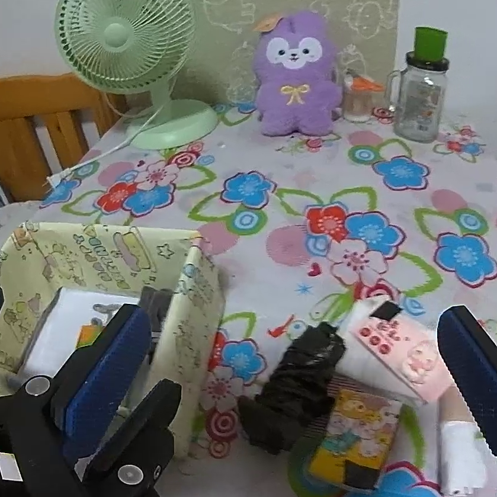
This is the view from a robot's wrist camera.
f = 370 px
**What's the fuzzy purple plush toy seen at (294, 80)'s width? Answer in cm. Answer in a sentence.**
The real width of the fuzzy purple plush toy seen at (294, 80) is roughly 14.1 centimetres.

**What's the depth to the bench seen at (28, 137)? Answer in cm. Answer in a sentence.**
The bench seen at (28, 137) lies at roughly 75.3 centimetres from the camera.

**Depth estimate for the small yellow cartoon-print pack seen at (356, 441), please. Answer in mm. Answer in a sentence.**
The camera is separated from the small yellow cartoon-print pack seen at (356, 441) by 215 millimetres.

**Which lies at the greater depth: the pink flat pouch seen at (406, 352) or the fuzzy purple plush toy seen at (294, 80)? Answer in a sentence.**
Between the pink flat pouch seen at (406, 352) and the fuzzy purple plush toy seen at (294, 80), the one lying at greater depth is the fuzzy purple plush toy.

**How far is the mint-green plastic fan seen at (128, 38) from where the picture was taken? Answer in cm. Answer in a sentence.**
The camera is separated from the mint-green plastic fan seen at (128, 38) by 42.2 centimetres.

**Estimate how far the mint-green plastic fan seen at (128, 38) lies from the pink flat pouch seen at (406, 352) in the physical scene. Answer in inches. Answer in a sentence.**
Measured point to point, the pink flat pouch seen at (406, 352) and the mint-green plastic fan seen at (128, 38) are 19.4 inches apart.

